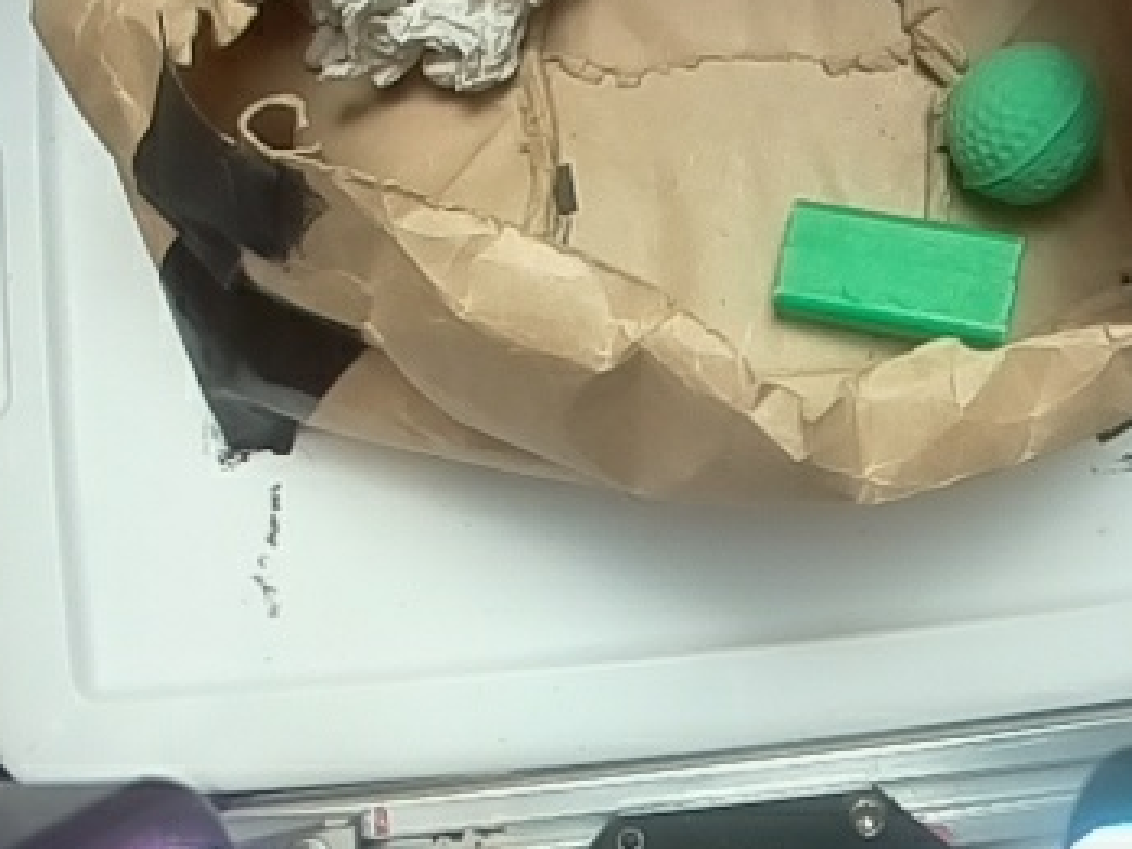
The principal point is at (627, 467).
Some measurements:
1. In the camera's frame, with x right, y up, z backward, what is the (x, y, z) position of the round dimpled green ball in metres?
0.101, 0.092, -0.271
